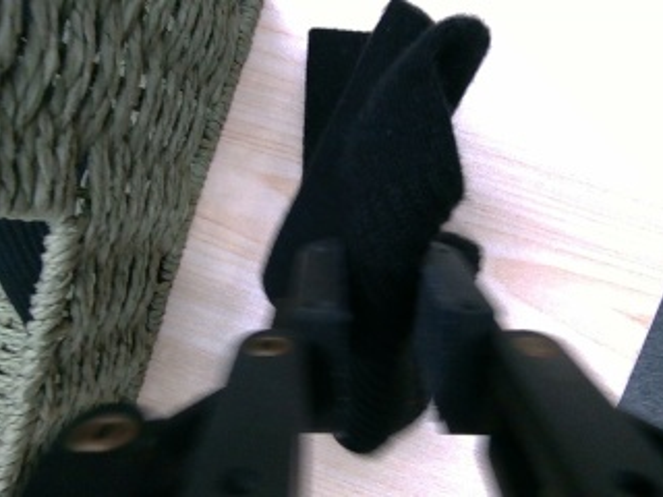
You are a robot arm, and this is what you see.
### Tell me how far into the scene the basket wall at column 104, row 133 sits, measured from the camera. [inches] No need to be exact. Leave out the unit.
4

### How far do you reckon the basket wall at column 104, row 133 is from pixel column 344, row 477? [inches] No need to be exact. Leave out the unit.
6

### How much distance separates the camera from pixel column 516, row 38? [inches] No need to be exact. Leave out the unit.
6

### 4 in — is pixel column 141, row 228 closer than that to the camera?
No.

